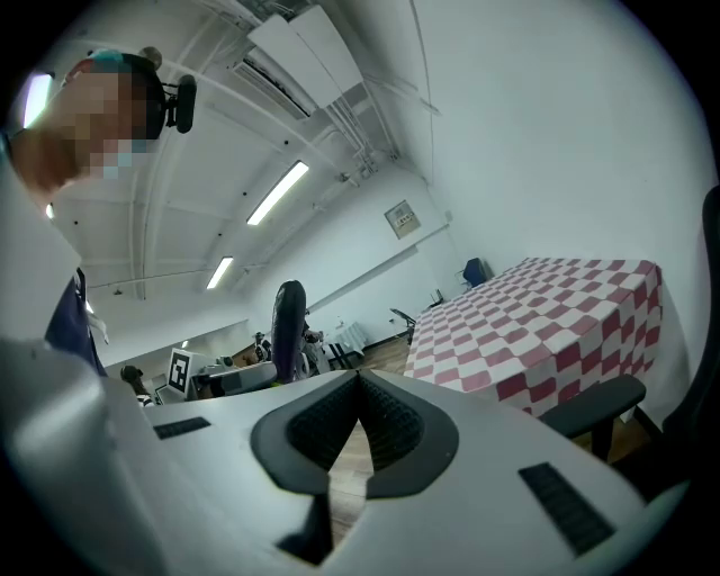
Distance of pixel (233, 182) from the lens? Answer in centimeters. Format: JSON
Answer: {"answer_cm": 192.7}
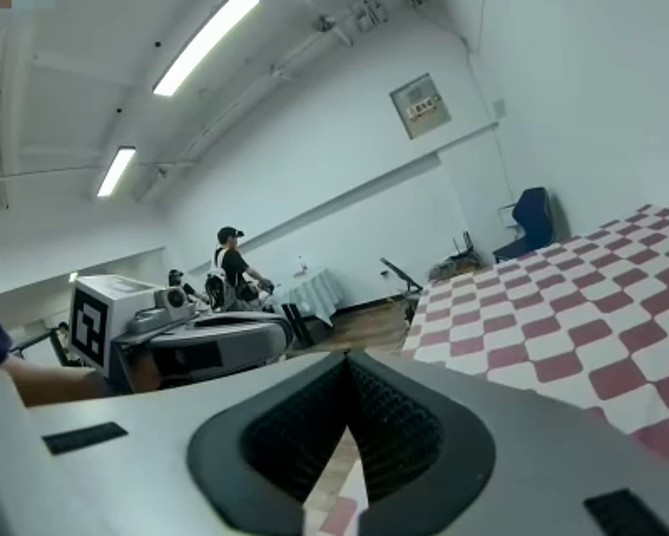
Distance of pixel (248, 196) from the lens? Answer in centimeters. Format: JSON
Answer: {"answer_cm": 337.3}
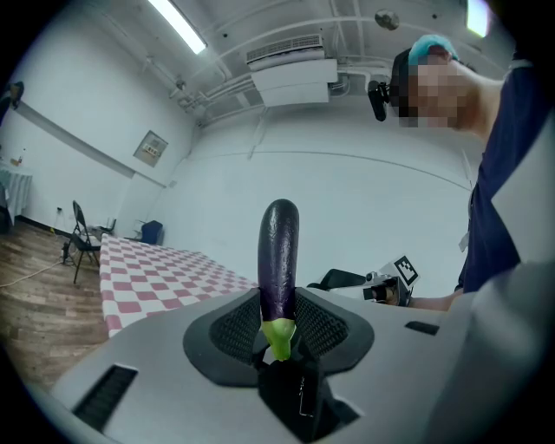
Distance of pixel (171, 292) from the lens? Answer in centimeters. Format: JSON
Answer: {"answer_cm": 46.1}
